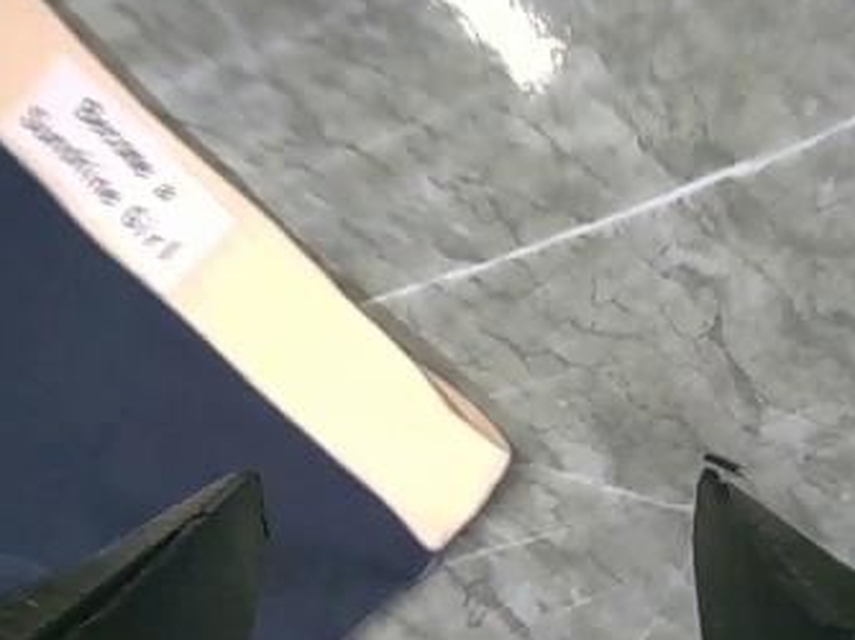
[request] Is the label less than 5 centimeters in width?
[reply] yes
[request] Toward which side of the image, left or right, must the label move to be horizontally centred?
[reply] right
